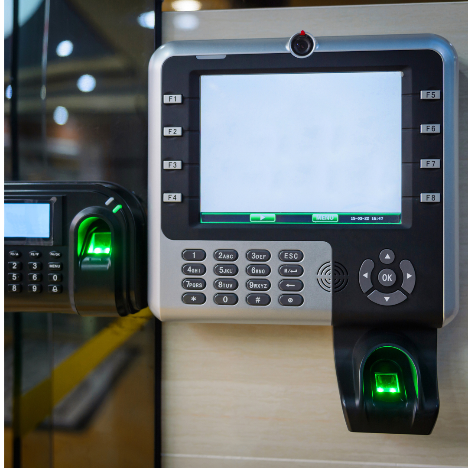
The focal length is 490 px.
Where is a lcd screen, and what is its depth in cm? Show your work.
Location: (300, 147)
Edges: (201, 150), (401, 146)
Span in the image = √((401 - 201)² + (150 - 146)²) = 200 px
Real span ≈ 16.3 cm
Distance = focal length × real span / span in the image = 490 × 16.3 / 200 = 39.9 cm
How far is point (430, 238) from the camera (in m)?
0.386
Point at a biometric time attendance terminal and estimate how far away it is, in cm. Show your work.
Location: (314, 202)
Edges: (227, 42), (432, 427)
Span in the image = √((432 - 227)² + (427 - 42)²) = 436 px
Real span ≈ 35.3 cm
Distance = focal length × real span / span in the image = 490 × 35.3 / 436 = 39.7 cm
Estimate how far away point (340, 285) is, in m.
0.390
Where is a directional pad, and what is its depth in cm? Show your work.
Location: (387, 279)
Edges: (359, 276), (415, 282)
Span in the image = √((415 - 359)² + (282 - 276)²) = 56 px
Real span ≈ 4.5 cm
Distance = focal length × real span / span in the image = 490 × 4.5 / 56 = 39.4 cm
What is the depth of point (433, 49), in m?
0.386
